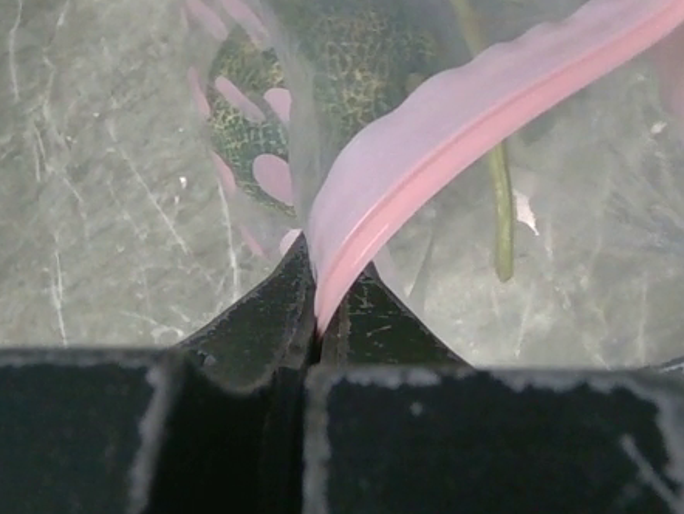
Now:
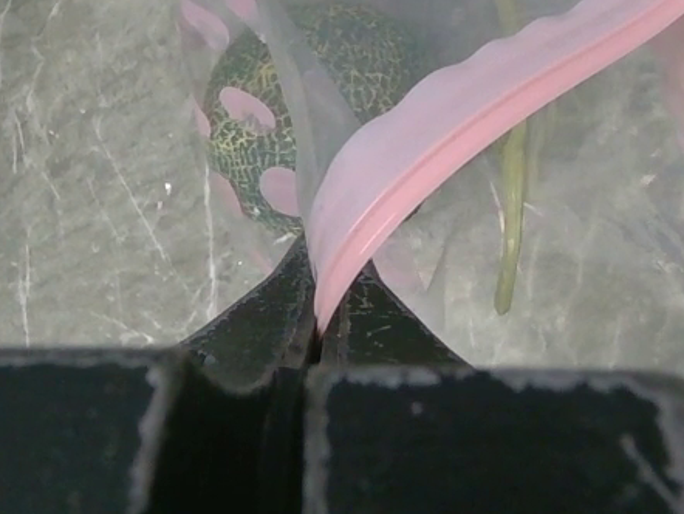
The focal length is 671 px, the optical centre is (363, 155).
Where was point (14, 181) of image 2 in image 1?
[39, 189]
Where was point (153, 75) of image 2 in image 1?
[159, 72]
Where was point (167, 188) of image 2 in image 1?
[182, 181]
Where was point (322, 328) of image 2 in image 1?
on the gripper
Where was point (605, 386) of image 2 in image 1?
on the gripper
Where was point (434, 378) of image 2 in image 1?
on the gripper
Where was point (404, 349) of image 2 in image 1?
on the gripper
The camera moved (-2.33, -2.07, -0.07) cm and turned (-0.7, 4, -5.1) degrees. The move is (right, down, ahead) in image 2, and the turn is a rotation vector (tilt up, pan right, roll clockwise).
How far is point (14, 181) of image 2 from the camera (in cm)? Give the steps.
Match in image 1: (39, 189)
Lens distortion: small
With the camera's turn undone = (39, 189) rotated by (0.7, -4, 5.1) degrees = (-22, 150)
Shift in x = -22 - 14 = -36 px
Pixels from centre = -22 - 363 = -385 px
Depth = (focal length * move right - pixels from centre * move ahead) / shift = (671 * (-2.33) - (-385) * (-0.07)) / (-36) = (-1563.43 - 26.95) / (-36) = -1590.38 / (-36) = 44.2 cm
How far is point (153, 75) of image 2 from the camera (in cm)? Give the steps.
Match in image 1: (159, 72)
Lens distortion: small
With the camera's turn undone = (159, 72) rotated by (0.7, -4, 5.1) degrees = (115, 41)
Shift in x = 115 - 153 = -38 px
Pixels from centre = 115 - 363 = -248 px
Depth = (focal length * move right - pixels from centre * move ahead) / shift = (671 * (-2.33) - (-248) * (-0.07)) / (-38) = (-1563.43 - 17.36) / (-38) = -1580.79 / (-38) = 41.6 cm
